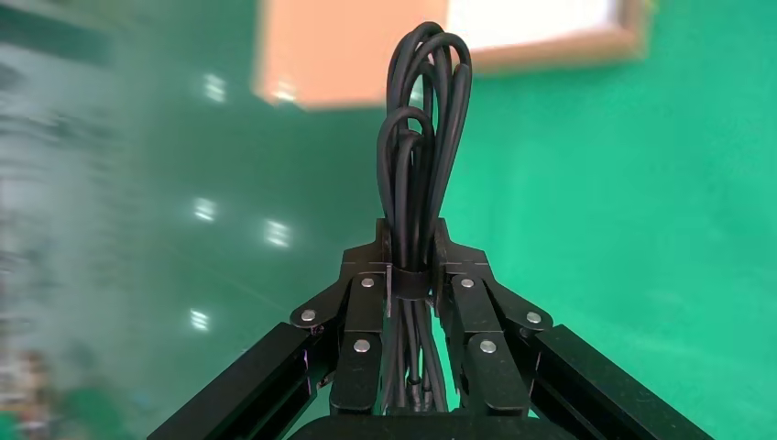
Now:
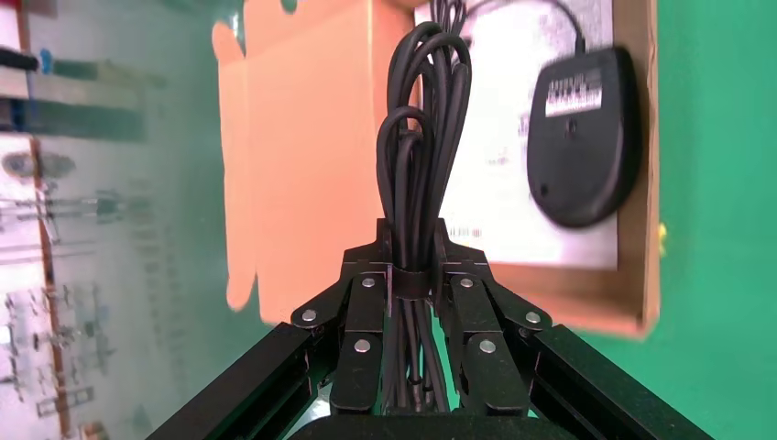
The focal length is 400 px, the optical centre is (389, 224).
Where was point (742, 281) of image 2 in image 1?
[705, 33]
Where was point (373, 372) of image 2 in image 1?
on the gripper
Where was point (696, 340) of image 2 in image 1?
[664, 89]
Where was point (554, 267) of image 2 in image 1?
[560, 48]
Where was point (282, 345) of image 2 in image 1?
on the gripper
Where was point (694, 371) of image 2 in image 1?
[658, 115]
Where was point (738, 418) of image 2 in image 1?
[684, 145]
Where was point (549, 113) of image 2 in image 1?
out of view
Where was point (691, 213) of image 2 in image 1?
out of view
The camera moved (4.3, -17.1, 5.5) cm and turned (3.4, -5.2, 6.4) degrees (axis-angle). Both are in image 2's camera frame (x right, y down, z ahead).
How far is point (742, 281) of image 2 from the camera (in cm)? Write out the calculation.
In image 1: (705, 33)
Lens distortion: small
Without the rotation = (705, 33) rotated by (-3.4, 5.2, -6.4) degrees = (734, 11)
Shift in y = 11 − 281 = -270 px
Pixels from centre = 11 − 224 = -213 px
Depth = (focal length × move down − pixels from centre × move ahead) / shift = (400 × (-17.1) − (-213) × 5.5) / (-270) = (-6840 − (-1171.5)) / (-270) = -5668.5 / (-270) = 21.0 cm
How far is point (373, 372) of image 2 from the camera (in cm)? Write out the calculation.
In image 1: it moves with the camera, so can't triangulate
Estimated depth ≈ 8.7 cm
